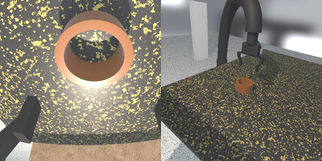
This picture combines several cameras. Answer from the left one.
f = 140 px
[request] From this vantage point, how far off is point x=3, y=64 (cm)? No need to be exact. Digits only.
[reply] 25
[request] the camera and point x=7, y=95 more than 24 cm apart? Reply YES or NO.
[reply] YES
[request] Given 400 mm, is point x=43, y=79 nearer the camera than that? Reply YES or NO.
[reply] YES
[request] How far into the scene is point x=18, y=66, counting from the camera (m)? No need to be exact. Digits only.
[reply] 0.25
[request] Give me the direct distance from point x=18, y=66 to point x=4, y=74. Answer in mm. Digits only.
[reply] 47
